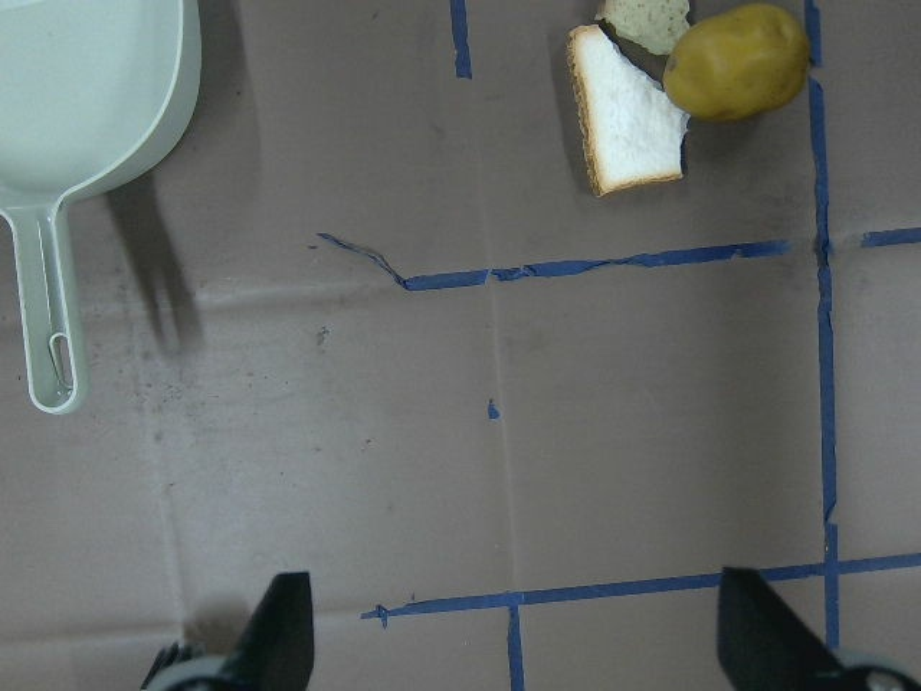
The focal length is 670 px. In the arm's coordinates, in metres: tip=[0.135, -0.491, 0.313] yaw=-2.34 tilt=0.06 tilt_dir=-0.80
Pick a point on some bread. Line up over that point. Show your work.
Bread: at (635, 128)
Where the gripper would land: (481, 403)
Offset right in the image ≈ 0.105 m
Offset up in the image ≈ 0.184 m
Image right, in the arm's axes = (cos(yaw), sin(yaw)) = (cos(-2.34), sin(-2.34)) = (-0.696, -0.718)
Image up, in the arm's axes = (-sin(yaw), cos(yaw)) = (0.718, -0.696)
Move = offset right × image right + offset up × image up = 0.105 × (-0.696, -0.718) + 0.184 × (0.718, -0.696) = (0.059, -0.203) m
Target = tip + move = (0.135, -0.491) + (0.059, -0.203) = (0.194, -0.694) m
Length of the move = √(0.059² + (-0.203)²) = 0.211 m
Lined up to begin with (within 0.02 m)? 0.211 ≥ 0.02, so no
